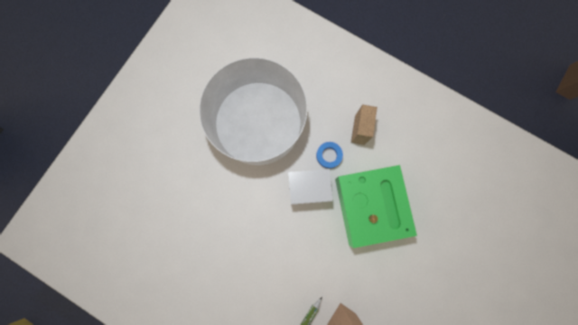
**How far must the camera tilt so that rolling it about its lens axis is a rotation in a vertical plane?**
about 81 deg

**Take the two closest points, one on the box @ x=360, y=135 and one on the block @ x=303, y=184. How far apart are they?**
about 84 mm

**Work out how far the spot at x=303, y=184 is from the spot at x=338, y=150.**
about 113 mm

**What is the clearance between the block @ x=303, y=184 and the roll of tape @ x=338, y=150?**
about 9 mm

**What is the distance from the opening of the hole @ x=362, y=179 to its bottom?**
about 9 mm

